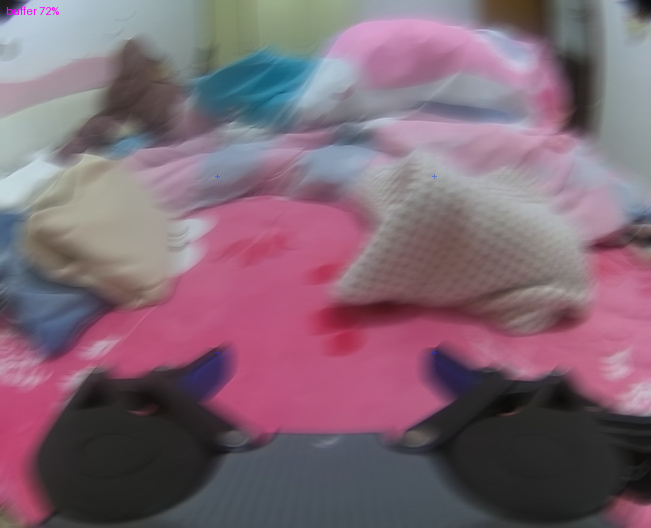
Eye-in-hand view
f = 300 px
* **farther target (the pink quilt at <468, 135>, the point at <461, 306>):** The pink quilt at <468, 135>.
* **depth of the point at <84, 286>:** 32.5 centimetres.
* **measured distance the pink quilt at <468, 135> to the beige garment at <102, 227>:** 67.6 centimetres.
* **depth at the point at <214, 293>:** 39.3 centimetres.
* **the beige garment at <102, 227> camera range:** 33.6 centimetres.
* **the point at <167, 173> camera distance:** 58.3 centimetres.
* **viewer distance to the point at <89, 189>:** 35.5 centimetres.
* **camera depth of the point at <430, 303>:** 34.0 centimetres.
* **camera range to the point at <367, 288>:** 32.1 centimetres.
